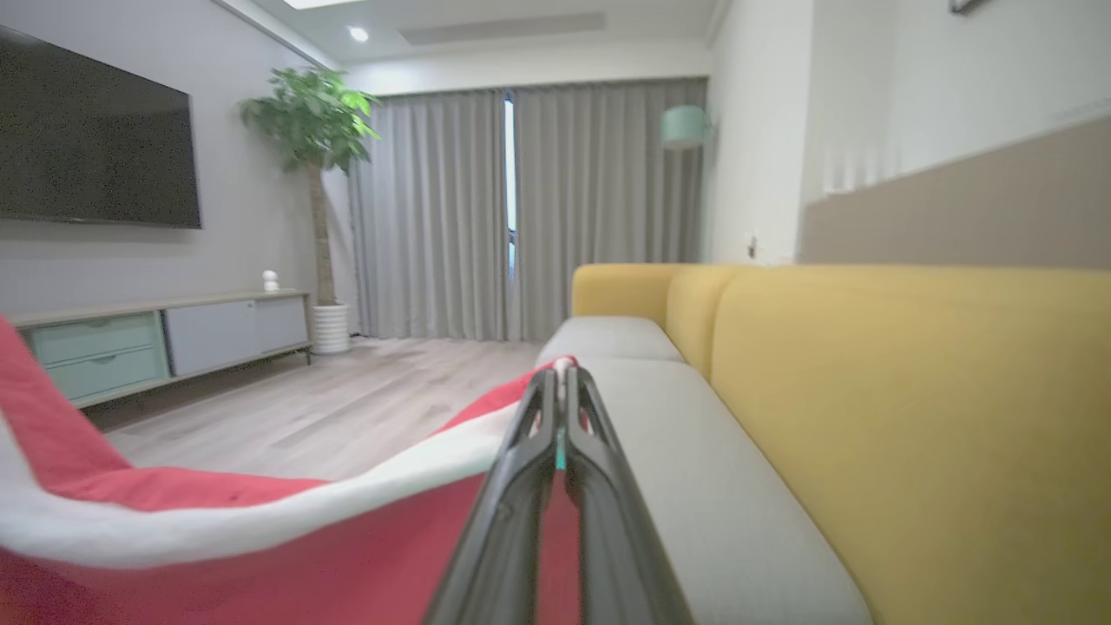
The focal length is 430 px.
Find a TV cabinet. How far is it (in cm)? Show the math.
Position in the image: (155, 338)
Edge pixels: (158, 300), (167, 383)
Size in pixels = sqrt((167 - 158)**2 + (383 - 300)**2) = 83 px
Actual size ~ 37.3 cm
Distance = focal length * actual size / size in pixels = 430 * 37.3 / 83 = 193.2 cm
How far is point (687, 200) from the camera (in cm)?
328.3
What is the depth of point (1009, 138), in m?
0.927
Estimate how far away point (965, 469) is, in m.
0.377
